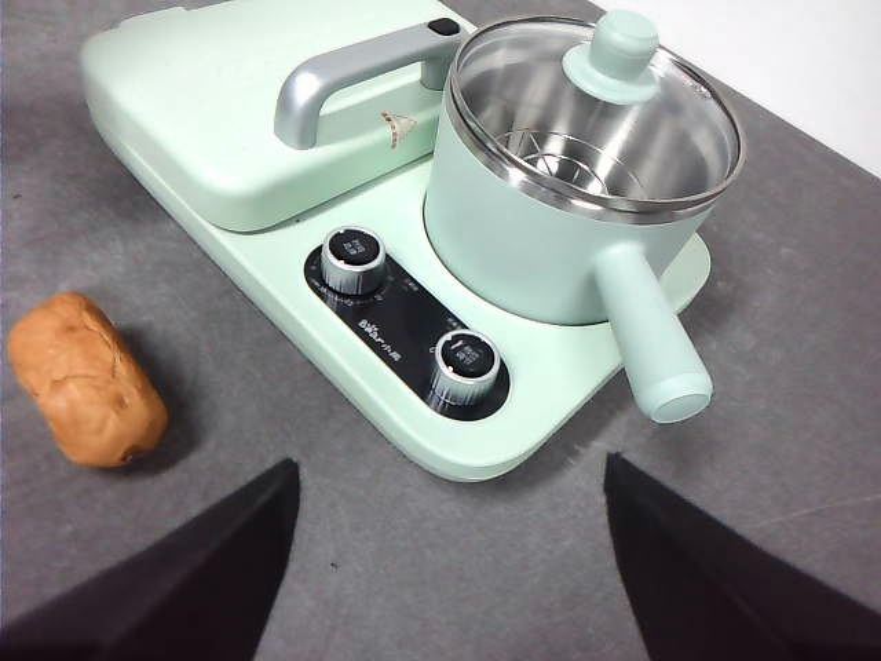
Prompt: Coming at the orange-brown potato from the side nearest the gripper: is that from the left or right in the image?
Response: right

Prompt: With y measured downward from the top of the image, whose center has the lower y number, the orange-brown potato or the steel handle?
Response: the steel handle

Prompt: After trading the spots of the orange-brown potato and the steel handle, which way would the orange-brown potato have moved in the picture, left or right?
Response: right

Prompt: Suppose the picture were reflected as in a mirror. Where would the gripper sit relative to the steel handle, left or right?
Response: left

